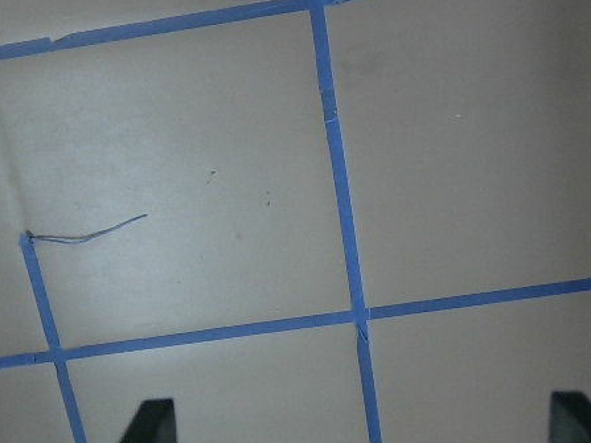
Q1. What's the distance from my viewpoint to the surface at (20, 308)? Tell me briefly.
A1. From where the picture was taken, the surface at (20, 308) is about 0.500m away.

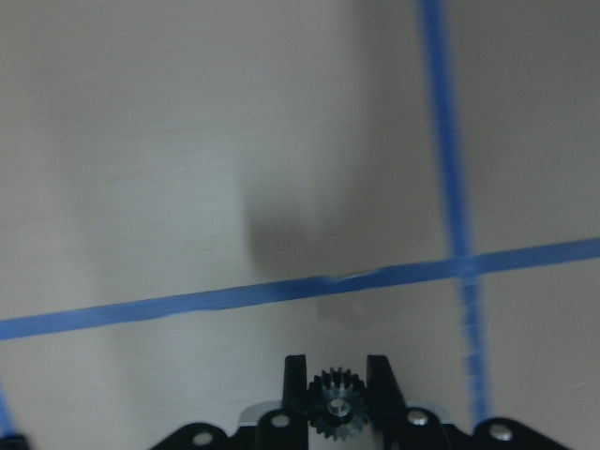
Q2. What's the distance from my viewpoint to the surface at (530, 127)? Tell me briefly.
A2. From where the picture was taken, the surface at (530, 127) is about 0.190m away.

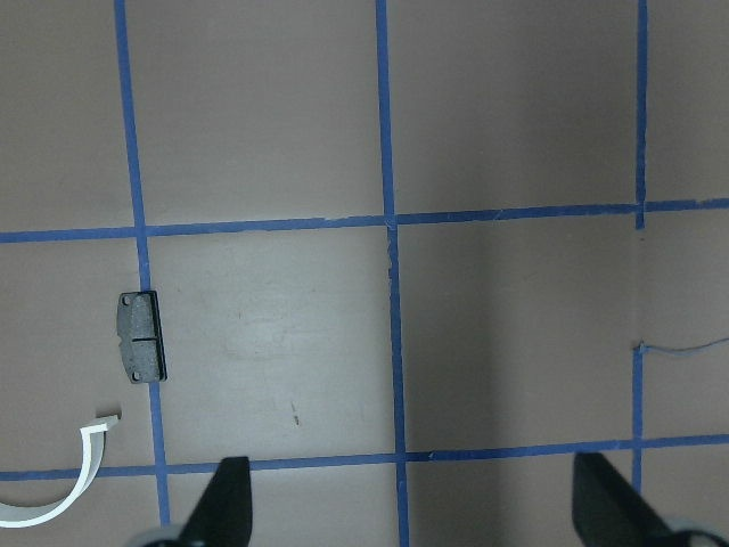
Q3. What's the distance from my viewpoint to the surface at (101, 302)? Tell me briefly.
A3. From where the picture was taken, the surface at (101, 302) is about 0.511m away.

